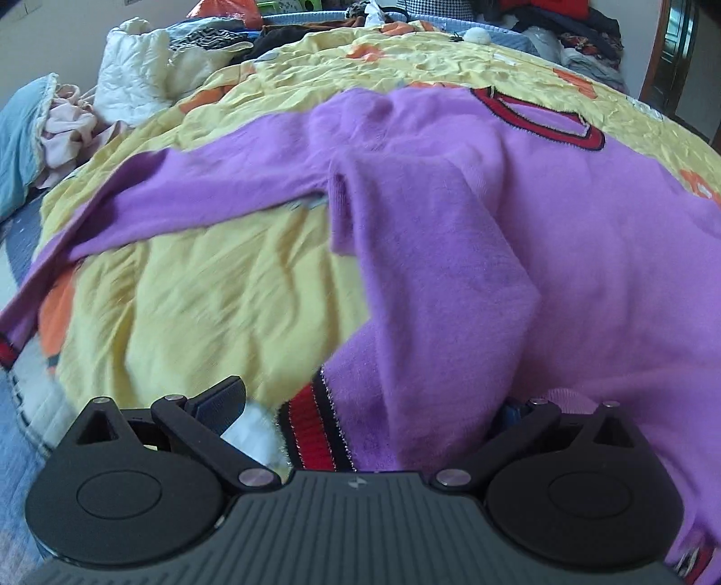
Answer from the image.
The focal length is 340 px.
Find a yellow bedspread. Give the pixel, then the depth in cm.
(203, 293), 19.4 centimetres
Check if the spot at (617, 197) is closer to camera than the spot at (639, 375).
no
